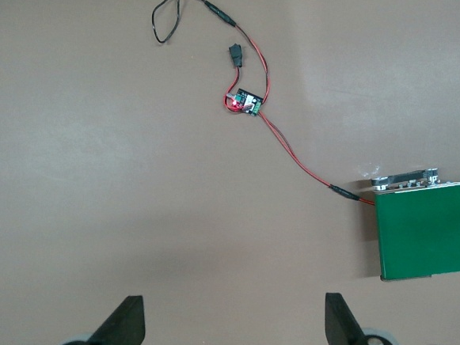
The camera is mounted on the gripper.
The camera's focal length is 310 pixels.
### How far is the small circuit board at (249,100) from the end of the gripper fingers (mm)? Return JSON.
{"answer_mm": 441}

